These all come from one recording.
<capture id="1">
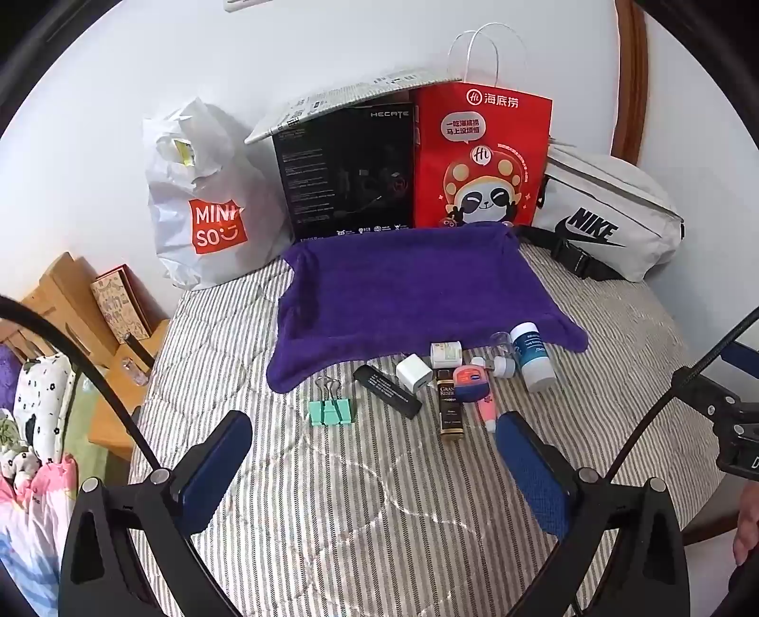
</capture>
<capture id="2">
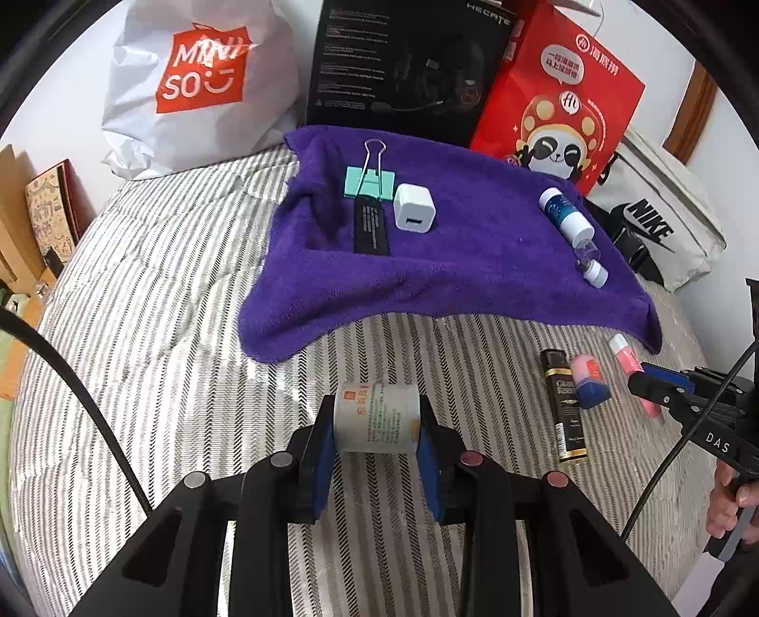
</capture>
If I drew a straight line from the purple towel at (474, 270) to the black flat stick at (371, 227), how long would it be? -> 77 millimetres
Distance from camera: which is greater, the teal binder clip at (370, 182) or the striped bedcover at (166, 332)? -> The teal binder clip
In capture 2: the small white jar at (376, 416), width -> 31 millimetres
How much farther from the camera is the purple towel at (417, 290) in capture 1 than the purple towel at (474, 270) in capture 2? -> 243 millimetres
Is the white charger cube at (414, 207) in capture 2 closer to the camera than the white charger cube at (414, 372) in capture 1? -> Yes
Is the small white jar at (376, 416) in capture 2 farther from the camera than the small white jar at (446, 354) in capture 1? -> No
